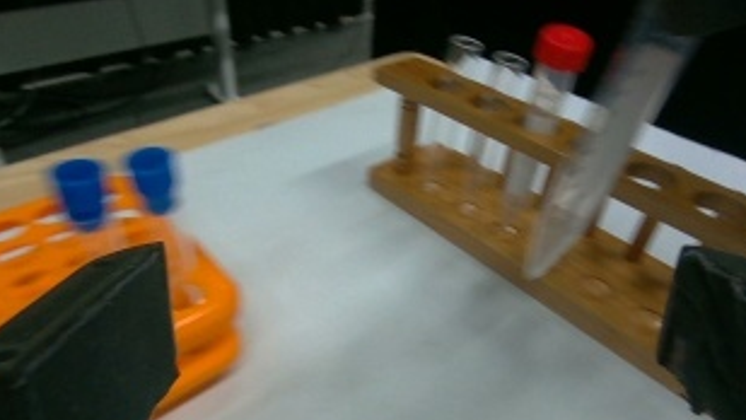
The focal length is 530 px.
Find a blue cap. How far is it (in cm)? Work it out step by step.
Location: (150, 162)
Edge pixels: (148, 147), (155, 212)
Size in pixels = sqrt((155 - 148)^2 + (212 - 147)^2) = 65 px
Actual size: about 2.2 cm
Depth = focal length * actual size / size in pixels = 530 * 2.2 / 65 = 17.9 cm
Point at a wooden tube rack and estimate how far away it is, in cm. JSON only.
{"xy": [607, 283], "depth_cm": 27.8}
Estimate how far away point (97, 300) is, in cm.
7.1
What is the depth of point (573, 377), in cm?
24.9
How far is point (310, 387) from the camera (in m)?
0.239
